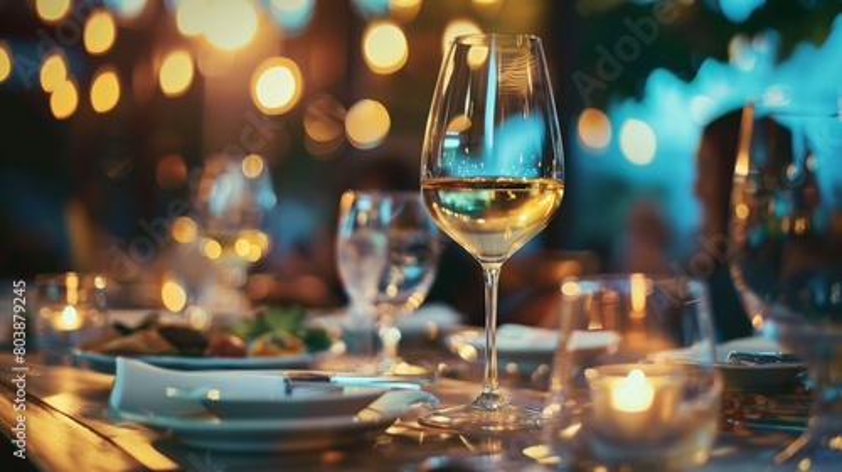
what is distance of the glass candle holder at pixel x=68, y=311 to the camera The depth is 160.7 centimeters.
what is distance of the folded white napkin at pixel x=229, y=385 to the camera The depth is 114.8 centimeters.
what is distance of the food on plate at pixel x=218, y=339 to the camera The depth is 147.3 centimeters.
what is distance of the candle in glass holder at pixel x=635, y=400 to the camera The depth is 88.9 centimeters.
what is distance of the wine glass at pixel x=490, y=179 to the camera The depth is 121.8 centimeters.
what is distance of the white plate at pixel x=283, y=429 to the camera The depth is 100.3 centimeters.
